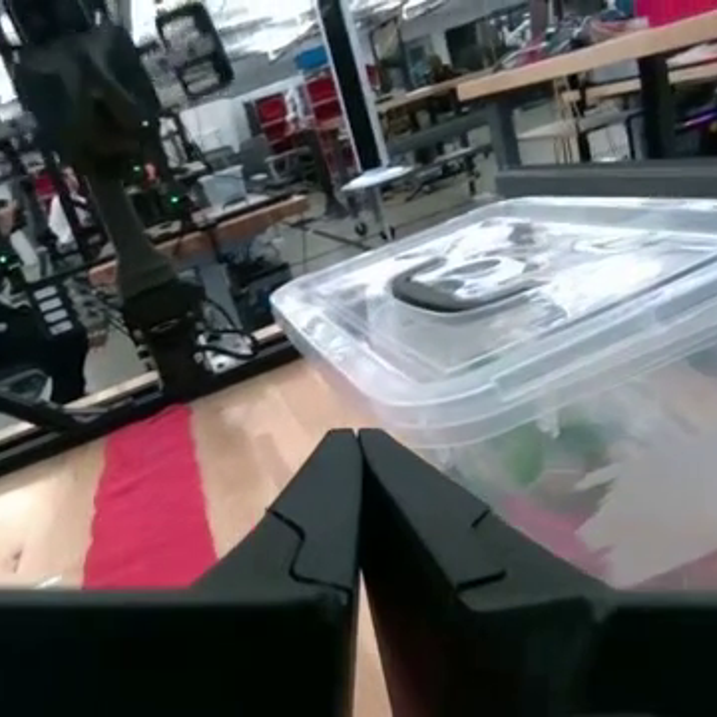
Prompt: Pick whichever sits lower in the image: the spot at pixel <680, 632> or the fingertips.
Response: the spot at pixel <680, 632>

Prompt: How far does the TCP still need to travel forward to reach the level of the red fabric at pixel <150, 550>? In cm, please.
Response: 30.4

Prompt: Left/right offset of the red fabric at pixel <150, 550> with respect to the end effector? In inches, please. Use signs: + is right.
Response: -4.8

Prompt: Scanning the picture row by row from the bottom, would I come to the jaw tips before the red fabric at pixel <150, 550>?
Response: no

